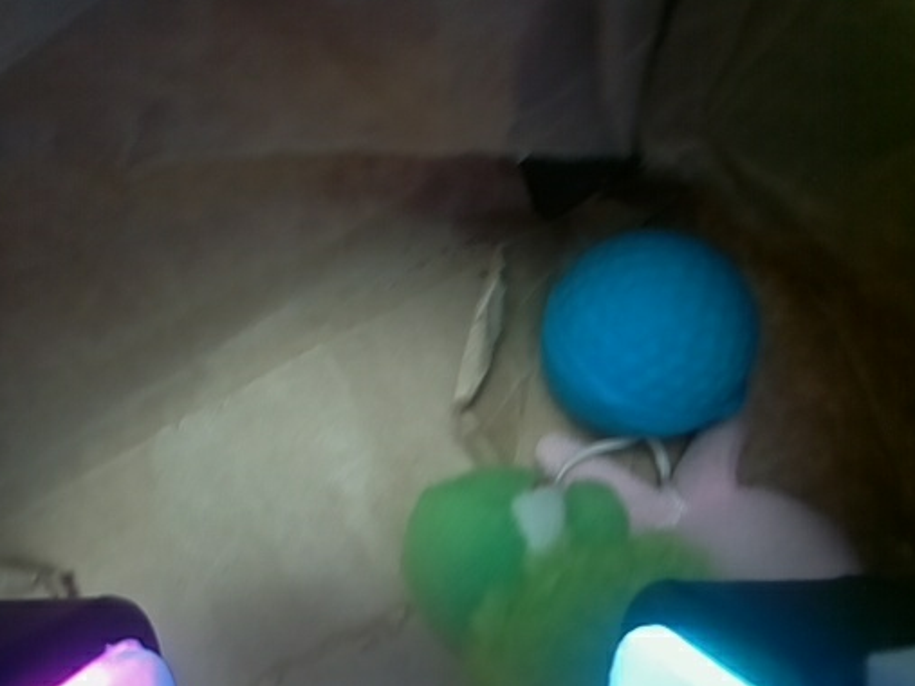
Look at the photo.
[request] What camera-frame translation would place the green plush toy located at (526, 569) exactly where the blue ball located at (650, 320) is (left/right, up/down, forward/back)?
[reply] 2.5 centimeters right, 4.1 centimeters up, 1.1 centimeters forward
[request] With fingers that open to 2 centimeters, is the blue ball narrow enough for the gripper to close around it? (Y/N)
[reply] N
